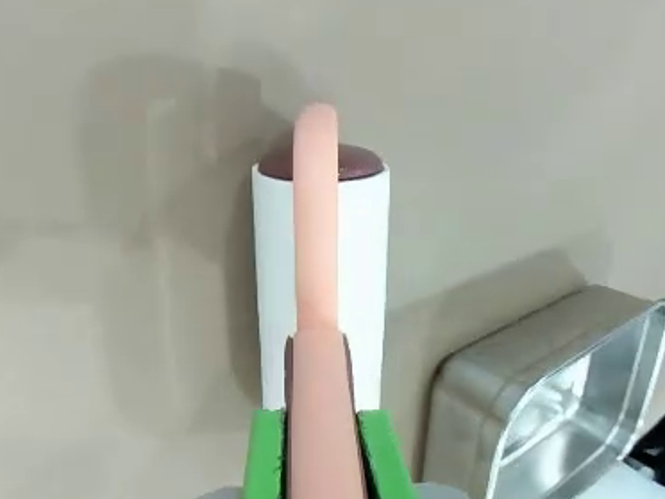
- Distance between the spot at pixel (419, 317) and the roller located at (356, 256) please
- 0.113 meters
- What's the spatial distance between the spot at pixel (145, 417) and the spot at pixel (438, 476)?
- 0.172 meters
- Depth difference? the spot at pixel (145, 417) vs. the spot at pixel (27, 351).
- Roughly 0.035 meters.
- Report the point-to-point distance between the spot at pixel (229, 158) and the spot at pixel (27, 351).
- Estimated: 0.091 meters.
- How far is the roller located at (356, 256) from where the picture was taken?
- That's 0.198 meters.
